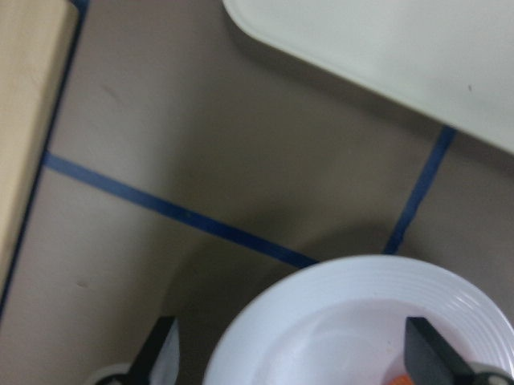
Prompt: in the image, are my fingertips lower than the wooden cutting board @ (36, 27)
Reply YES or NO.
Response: YES.

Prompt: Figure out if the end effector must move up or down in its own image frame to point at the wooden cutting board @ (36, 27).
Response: up

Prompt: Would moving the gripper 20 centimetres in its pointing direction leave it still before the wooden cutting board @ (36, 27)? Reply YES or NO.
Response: NO.

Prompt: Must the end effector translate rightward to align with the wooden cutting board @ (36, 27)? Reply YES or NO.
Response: NO.

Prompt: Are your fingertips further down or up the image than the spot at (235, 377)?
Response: Up.

